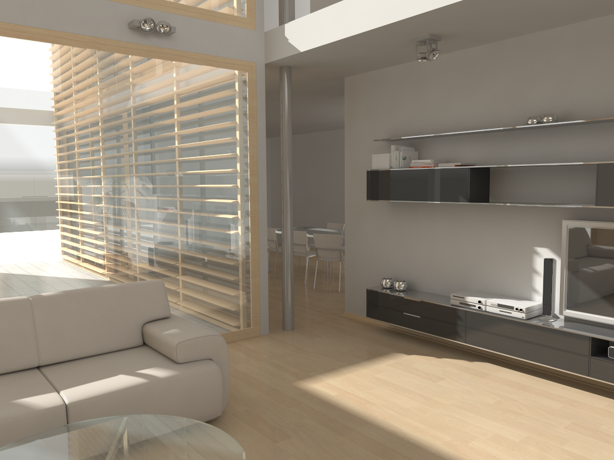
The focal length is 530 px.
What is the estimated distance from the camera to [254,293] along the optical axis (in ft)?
17.4

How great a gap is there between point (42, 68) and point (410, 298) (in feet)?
11.9

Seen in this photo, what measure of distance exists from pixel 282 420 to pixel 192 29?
11.1ft

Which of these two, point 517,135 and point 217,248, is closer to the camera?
point 517,135

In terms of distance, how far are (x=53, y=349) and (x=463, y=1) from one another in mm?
3411

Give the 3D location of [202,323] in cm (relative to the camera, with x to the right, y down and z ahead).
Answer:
(-97, 87, 496)

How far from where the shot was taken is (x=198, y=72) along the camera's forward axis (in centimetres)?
478

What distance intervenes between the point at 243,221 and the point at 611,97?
3228 mm

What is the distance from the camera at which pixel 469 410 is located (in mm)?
3573

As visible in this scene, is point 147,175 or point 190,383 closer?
point 190,383

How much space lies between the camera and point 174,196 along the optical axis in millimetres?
4706

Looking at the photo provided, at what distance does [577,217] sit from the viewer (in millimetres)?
4020

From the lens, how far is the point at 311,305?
6.66m

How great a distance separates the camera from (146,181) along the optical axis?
4537 millimetres

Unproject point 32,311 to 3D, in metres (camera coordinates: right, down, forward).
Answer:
(-1.69, 0.51, 3.28)

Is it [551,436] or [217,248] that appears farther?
[217,248]

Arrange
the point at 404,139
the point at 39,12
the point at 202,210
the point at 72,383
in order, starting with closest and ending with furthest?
the point at 72,383 < the point at 39,12 < the point at 202,210 < the point at 404,139

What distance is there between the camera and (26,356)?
10.5 feet

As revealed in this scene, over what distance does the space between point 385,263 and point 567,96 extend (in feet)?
7.80

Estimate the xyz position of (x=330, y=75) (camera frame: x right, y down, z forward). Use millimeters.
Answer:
(259, -1687, 5810)

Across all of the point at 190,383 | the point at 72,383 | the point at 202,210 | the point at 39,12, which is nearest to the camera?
the point at 72,383

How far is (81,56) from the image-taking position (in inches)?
164

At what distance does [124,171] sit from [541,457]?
3.63 metres
